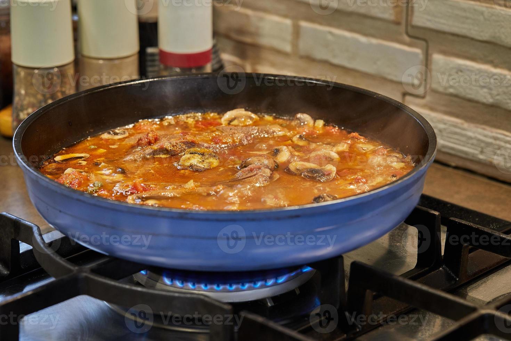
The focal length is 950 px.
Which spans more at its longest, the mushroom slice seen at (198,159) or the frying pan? the frying pan
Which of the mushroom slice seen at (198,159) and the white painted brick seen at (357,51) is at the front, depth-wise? the mushroom slice
